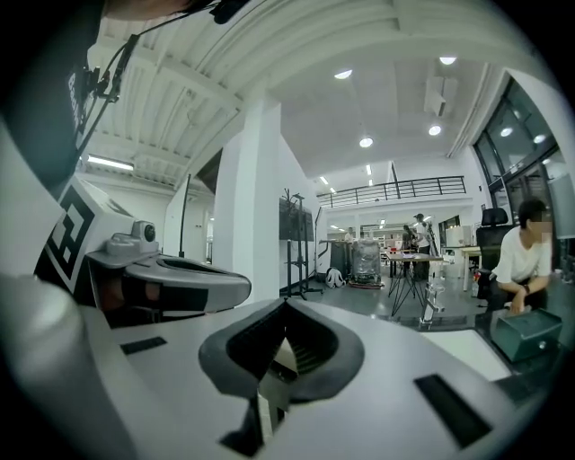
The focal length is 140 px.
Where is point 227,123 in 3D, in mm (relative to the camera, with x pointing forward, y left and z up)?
(1319, 724, 1316)

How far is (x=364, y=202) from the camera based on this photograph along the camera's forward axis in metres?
5.413

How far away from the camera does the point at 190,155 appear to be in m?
2.054

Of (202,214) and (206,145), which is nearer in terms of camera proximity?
(206,145)

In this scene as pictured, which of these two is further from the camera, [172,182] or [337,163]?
[337,163]

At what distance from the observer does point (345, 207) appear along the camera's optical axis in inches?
222.60

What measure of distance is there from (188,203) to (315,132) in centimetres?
509.2

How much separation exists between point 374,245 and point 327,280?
1.209 m

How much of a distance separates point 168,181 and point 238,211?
340.9 cm

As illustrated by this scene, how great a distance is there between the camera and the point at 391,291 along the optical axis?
1.850 m

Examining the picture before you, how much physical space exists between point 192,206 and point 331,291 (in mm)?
4092

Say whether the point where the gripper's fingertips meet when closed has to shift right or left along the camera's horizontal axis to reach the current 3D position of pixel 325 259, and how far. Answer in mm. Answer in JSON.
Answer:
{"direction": "right", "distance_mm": 931}

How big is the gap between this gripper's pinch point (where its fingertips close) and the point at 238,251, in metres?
0.780

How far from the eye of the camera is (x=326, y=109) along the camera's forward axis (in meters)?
3.491

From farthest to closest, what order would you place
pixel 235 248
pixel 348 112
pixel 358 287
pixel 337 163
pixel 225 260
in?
pixel 337 163, pixel 348 112, pixel 358 287, pixel 225 260, pixel 235 248

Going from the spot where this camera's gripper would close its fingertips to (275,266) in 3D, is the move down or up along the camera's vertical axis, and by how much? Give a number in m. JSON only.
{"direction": "down", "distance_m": 0.184}

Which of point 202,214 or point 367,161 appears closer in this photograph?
point 202,214

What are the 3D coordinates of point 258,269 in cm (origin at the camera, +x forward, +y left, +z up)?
(77.0, 16.9, -22.7)

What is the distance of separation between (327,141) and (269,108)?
204.94 inches

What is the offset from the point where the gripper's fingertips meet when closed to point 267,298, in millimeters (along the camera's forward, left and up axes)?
(705, 120, -379)

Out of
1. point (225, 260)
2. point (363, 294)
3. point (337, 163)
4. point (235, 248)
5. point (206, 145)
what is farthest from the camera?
point (337, 163)

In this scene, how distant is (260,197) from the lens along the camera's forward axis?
814mm

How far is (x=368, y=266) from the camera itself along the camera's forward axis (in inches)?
99.53

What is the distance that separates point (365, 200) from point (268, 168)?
633.5 cm

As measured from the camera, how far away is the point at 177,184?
8.261 feet

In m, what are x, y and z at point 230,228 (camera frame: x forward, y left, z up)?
(1.350, 0.590, 0.028)

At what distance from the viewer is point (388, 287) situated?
2.319 meters
